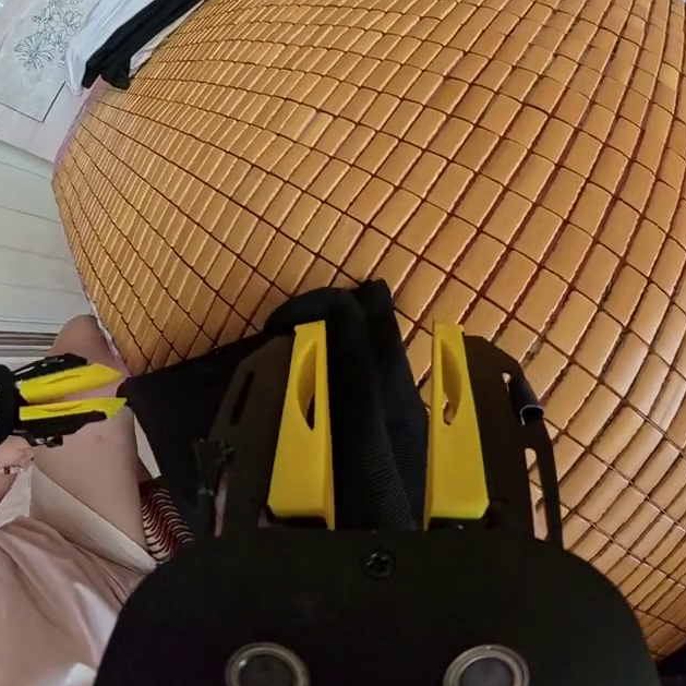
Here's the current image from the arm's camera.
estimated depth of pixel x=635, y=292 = 152 mm
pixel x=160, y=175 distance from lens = 354 mm
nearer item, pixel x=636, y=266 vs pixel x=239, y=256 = pixel x=636, y=266
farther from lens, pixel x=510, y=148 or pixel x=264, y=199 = pixel x=264, y=199
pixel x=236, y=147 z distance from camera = 299 mm
